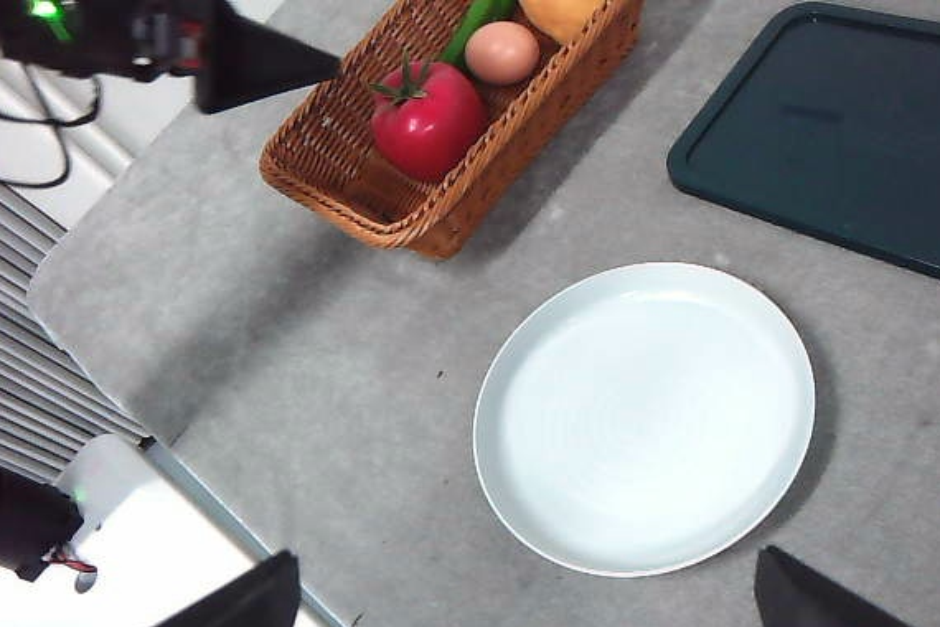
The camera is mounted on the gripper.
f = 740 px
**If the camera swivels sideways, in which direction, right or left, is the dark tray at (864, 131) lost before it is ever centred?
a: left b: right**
a

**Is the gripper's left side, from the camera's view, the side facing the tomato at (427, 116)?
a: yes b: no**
a

